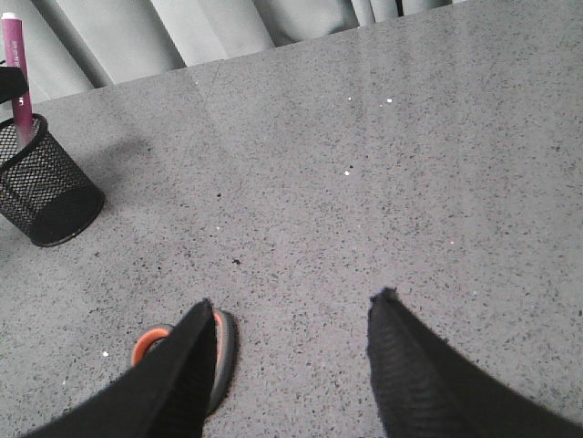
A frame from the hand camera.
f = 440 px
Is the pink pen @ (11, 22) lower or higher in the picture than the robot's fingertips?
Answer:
higher
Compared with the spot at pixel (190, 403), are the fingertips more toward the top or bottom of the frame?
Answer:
top
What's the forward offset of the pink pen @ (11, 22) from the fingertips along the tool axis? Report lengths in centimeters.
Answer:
33.0
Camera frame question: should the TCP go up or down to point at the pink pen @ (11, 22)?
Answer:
up
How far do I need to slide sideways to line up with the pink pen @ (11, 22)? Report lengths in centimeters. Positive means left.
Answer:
+24.4
